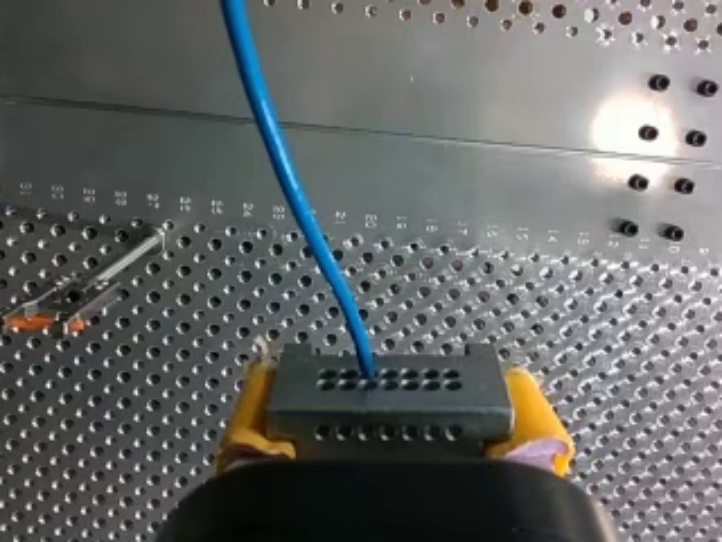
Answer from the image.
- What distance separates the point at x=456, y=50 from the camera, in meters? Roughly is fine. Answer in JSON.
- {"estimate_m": 0.41}
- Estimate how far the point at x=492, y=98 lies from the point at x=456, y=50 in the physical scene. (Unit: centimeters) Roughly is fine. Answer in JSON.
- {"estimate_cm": 4}
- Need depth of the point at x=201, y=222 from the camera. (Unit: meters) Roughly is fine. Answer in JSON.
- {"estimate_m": 0.44}
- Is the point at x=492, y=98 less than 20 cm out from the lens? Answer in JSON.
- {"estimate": false}
